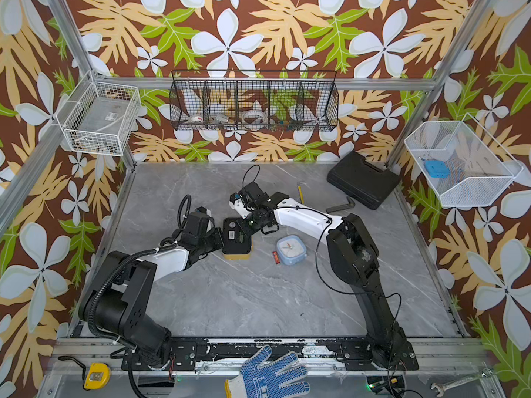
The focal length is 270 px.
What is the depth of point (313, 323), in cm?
81.6
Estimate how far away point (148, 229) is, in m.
1.013
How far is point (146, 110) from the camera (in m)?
1.050
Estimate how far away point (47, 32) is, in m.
0.742
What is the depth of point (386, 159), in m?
1.251
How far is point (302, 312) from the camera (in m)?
0.834
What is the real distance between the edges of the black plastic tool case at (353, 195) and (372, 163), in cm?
19.4
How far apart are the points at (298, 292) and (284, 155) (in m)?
0.610
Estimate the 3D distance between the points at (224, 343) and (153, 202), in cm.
59.5
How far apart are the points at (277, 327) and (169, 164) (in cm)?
81.8
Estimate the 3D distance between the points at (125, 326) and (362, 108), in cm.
103.8
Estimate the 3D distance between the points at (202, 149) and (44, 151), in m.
0.603
